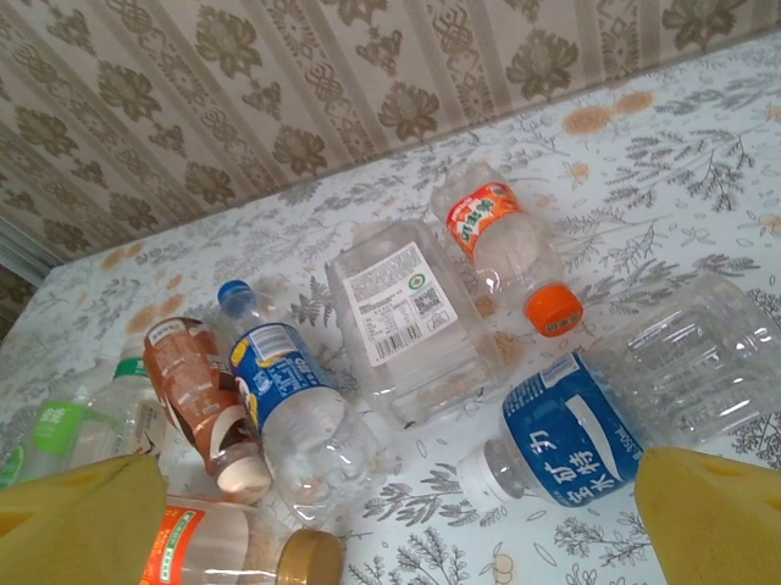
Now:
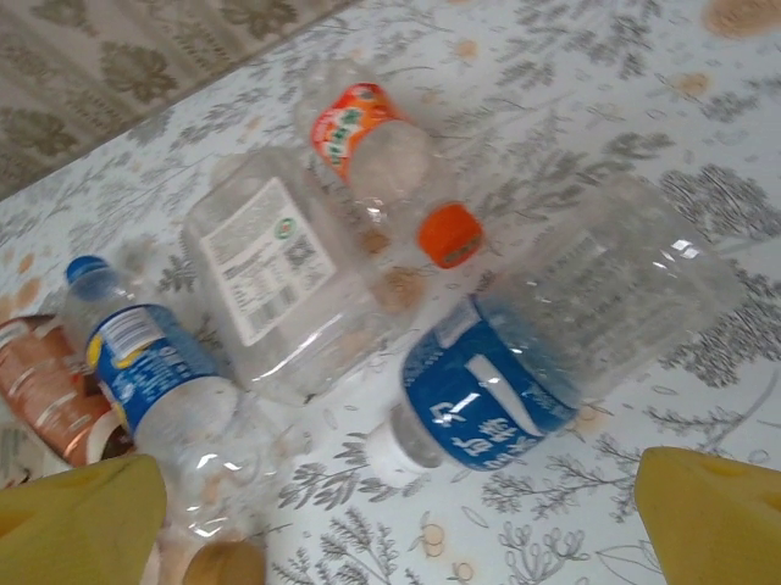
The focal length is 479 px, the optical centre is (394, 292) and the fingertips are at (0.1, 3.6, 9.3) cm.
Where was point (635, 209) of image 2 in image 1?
[722, 300]
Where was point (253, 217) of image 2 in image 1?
[390, 269]
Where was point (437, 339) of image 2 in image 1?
[541, 380]
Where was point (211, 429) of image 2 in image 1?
[327, 431]
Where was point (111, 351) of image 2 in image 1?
[255, 353]
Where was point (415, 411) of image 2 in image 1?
[512, 438]
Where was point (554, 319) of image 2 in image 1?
[643, 377]
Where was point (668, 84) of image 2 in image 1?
[756, 220]
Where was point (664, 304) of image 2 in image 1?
[741, 379]
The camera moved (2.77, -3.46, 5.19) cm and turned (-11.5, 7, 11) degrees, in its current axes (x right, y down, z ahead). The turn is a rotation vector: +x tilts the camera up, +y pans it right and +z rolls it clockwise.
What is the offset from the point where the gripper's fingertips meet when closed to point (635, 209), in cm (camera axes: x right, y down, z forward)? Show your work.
In image 1: (722, 300)
Lens distortion: small
With the camera's turn undone = (722, 300) rotated by (11.5, -7, -11) degrees = (637, 151)
Parallax in y = 151 - 209 = -58 px
Pixels from centre = 151 - 292 = -141 px
Depth = (focal length * move down - pixels from centre * move ahead) / parallax = (479 * (-3.46) - (-141) * 5.19) / (-58) = (-1657.34 - (-731.79)) / (-58) = -925.55 / (-58) = 16.0 cm
Right of the camera ~ 8.2 cm
Down from the camera ~ -2.8 cm
From the fingertips = (right, down, depth) - fingertips = (8.2, -2.8, 16.0) - (0.1, 3.6, 9.3) = (8.1, -6.4, 6.7) cm
If I closed now, would that point be between the fingertips? no
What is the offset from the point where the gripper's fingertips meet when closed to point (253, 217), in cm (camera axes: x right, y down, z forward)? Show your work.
In image 1: (390, 269)
Lens distortion: small
With the camera's turn undone = (390, 269) rotated by (11.5, -7, -11) degrees = (316, 177)
Parallax in x = 316 - 253 = 63 px
Pixels from centre = 316 - 394 = -78 px
Depth = (focal length * move right - pixels from centre * move ahead) / parallax = (479 * 2.77 - (-78) * 5.19) / 63 = (1326.83 - (-404.82)) / 63 = 1731.65 / 63 = 27.5 cm
Right of the camera = (x - centre x) * depth / focal length = (253 - 394) * 27.5 / 479 = -8.1 cm
Down from the camera = (y - centre y) * depth / focal length = (217 - 292) * 27.5 / 479 = -4.3 cm
From the fingertips = (right, down, depth) - fingertips = (-8.1, -4.3, 27.5) - (0.1, 3.6, 9.3) = (-8.2, -7.9, 18.2) cm
If I closed now, would that point be between the fingertips? no
